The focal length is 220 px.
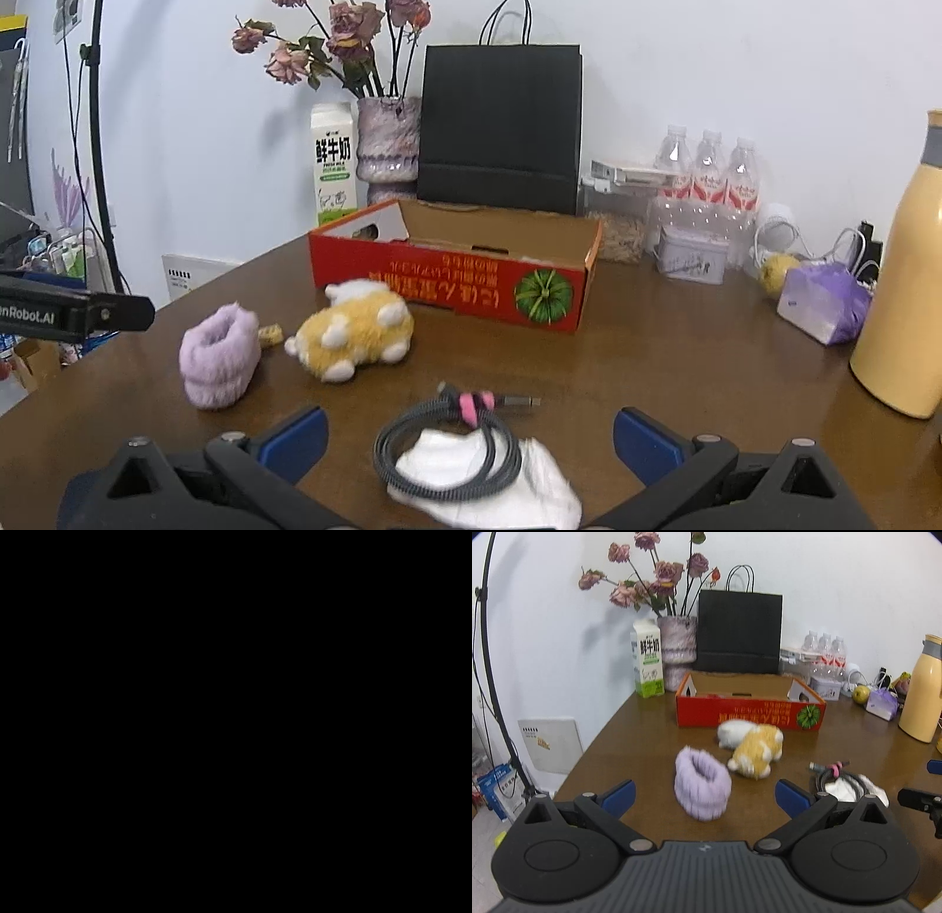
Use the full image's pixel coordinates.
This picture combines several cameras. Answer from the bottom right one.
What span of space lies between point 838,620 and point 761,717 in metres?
0.601

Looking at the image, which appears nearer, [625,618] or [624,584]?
[624,584]

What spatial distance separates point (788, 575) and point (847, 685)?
18.68 inches

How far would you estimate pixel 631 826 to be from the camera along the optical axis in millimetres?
239

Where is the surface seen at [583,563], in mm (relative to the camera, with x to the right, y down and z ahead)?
(-466, -625, 561)

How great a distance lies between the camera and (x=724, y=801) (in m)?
0.242

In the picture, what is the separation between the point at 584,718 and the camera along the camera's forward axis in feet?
2.827

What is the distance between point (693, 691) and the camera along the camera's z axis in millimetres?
623

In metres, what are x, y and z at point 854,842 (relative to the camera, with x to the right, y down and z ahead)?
(0.047, 0.037, 0.051)

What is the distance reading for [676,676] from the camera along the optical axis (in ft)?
2.194

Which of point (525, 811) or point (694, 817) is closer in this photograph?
point (525, 811)

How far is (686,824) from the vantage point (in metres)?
0.246

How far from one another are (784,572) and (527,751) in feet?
4.921

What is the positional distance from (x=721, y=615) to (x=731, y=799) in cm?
52.6

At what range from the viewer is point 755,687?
2.125 feet

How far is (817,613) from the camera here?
0.658 meters

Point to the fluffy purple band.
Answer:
[701,783]

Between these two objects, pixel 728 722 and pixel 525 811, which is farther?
pixel 728 722
